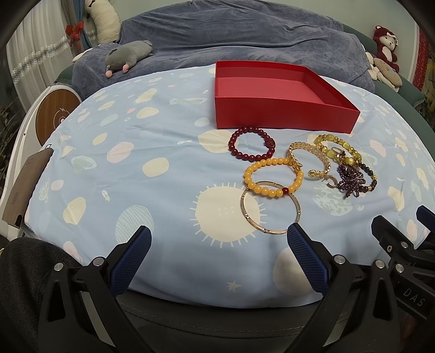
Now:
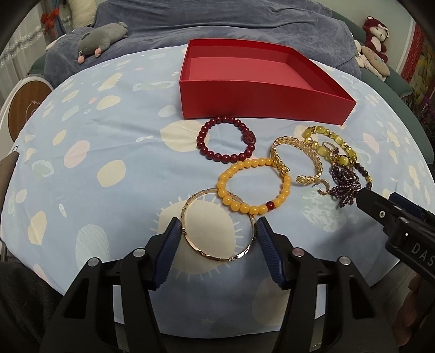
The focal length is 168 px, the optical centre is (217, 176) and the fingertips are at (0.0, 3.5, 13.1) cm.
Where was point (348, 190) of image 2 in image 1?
[352, 183]
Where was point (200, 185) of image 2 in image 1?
[232, 177]
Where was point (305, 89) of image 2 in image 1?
[317, 103]
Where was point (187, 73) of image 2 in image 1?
[217, 91]
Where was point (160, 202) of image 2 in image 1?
[199, 188]
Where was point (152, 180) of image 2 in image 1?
[192, 172]
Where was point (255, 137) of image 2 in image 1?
[274, 143]
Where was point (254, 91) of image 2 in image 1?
[274, 106]
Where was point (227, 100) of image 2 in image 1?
[252, 113]
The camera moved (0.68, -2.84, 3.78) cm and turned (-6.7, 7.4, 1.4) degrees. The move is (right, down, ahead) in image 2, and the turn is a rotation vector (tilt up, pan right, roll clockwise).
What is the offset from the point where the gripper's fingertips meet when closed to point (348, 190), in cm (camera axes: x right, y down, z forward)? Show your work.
Same point in image 1: (352, 183)
Lens distortion: too large to triangulate
Depth by eye ≈ 13.1 cm
Right of the camera ≈ 13.2 cm
Down from the camera ≈ 1.4 cm
Offset = (right, down, depth) - fingertips = (13.2, 1.4, 13.1) - (0.0, 3.5, 13.1) = (13.2, -2.1, 0.0) cm
If I closed now, would that point be between the fingertips? no
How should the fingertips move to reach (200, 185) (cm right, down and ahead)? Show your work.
Same point in image 1: (232, 177)
Lens distortion: small
Corrected for the turn = (232, 177) rotated by (6.7, -7.4, -1.4) degrees = (210, 157)
Shift in y = 157 - 185 = -28 px
Pixels from centre = 157 - 176 = -19 px
Depth = (focal length × move down - pixels from centre × move ahead) / shift = (168 × (-2.84) - (-19) × 3.78) / (-28) = (-477.12 - (-71.82)) / (-28) = -405.3 / (-28) = 14.5 cm
Right of the camera = (x - centre x) × depth / focal length = (200 - 217) × 14.5 / 168 = -1.5 cm
Down from the camera = (y - centre y) × depth / focal length = (185 - 176) × 14.5 / 168 = 0.8 cm
Offset = (right, down, depth) - fingertips = (-1.5, 0.8, 14.5) - (0.0, 3.5, 13.1) = (-1.5, -2.7, 1.4) cm
If I closed now, would that point be between the fingertips? no
